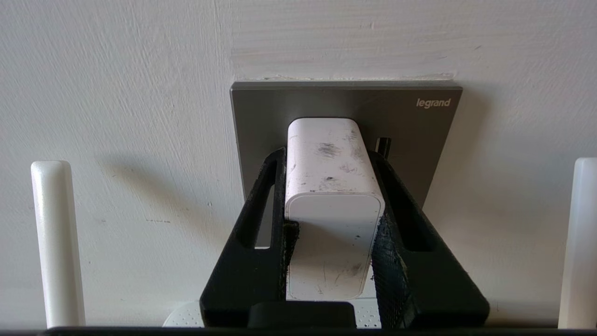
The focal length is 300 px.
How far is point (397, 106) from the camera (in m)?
0.114
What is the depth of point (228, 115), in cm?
12.4
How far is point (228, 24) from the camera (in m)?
0.104
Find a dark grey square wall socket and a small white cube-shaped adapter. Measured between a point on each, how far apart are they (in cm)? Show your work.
Dark grey square wall socket: pixel (403, 111), depth ≈ 11.5 cm
Small white cube-shaped adapter: pixel (334, 204), depth ≈ 8.9 cm
Offset in the image plane ≈ 4.4 cm
Depth offset = 11.5 - 8.9 = 2.6 cm
Straight-line distance = √(offset in the image plane² + depth offset²) = √(4.4² + 2.6²) = 5.1 cm
